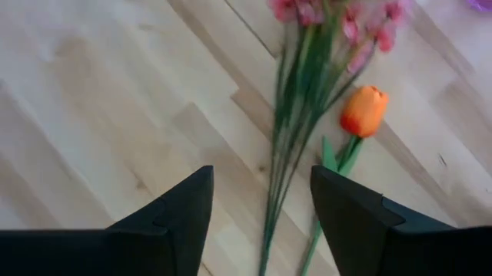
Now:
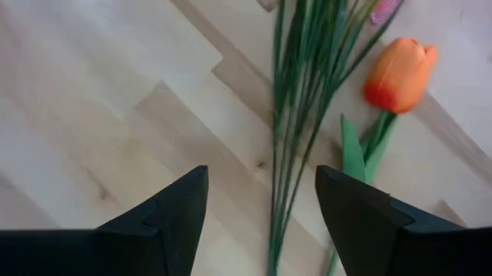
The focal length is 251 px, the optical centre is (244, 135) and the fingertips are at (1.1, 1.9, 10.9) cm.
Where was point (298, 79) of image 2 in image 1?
[293, 107]
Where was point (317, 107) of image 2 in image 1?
[306, 129]
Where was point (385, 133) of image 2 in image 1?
[354, 150]
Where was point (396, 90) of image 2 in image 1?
[360, 120]
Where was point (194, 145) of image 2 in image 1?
[213, 151]
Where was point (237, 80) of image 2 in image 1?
[249, 105]
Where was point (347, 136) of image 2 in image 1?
[326, 152]
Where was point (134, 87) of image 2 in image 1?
[170, 105]
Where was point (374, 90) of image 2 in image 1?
[345, 120]
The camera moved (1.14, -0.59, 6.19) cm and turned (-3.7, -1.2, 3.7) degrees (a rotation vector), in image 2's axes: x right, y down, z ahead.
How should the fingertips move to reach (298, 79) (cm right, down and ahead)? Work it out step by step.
In image 1: (293, 107)
Lens distortion: small
With the camera's turn undone = (293, 107) rotated by (3.7, 1.2, -3.7) degrees = (297, 87)
Shift in y = 87 − 79 = 8 px, too small to triangulate
Estimated depth ≈ 17.6 cm
Right of the camera = (x − centre x) × depth / focal length = (298 − 244) × 17.6 / 251 = 3.8 cm
Down from the camera = (y − centre y) × depth / focal length = (79 − 135) × 17.6 / 251 = -3.9 cm
Offset = (right, down, depth) − fingertips = (3.8, -3.9, 17.6) − (1.1, 1.9, 10.9) = (2.7, -5.8, 6.7) cm
If I closed now, would that point be between the fingertips? no
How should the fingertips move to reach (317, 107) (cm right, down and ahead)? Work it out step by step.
In image 1: (306, 129)
Lens distortion: small
With the camera's turn undone = (306, 129) rotated by (3.7, 1.2, -3.7) degrees = (311, 108)
Shift in x = 311 − 317 = -6 px, too small to triangulate
Estimated depth ≈ 17.6 cm
Right of the camera = (x − centre x) × depth / focal length = (317 − 244) × 17.6 / 251 = 5.1 cm
Down from the camera = (y − centre y) × depth / focal length = (107 − 135) × 17.6 / 251 = -2.0 cm
Offset = (right, down, depth) − fingertips = (5.1, -2.0, 17.6) − (1.1, 1.9, 10.9) = (4.0, -3.9, 6.7) cm
If I closed now, would that point be between the fingertips? no
